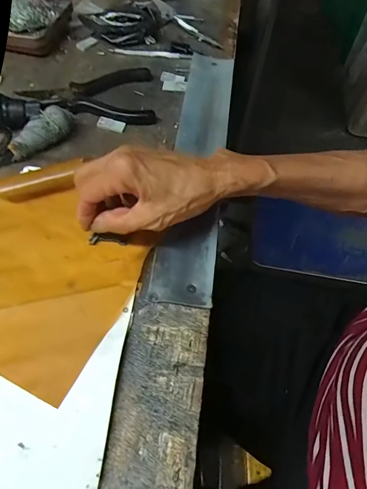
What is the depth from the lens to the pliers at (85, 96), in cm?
40.3
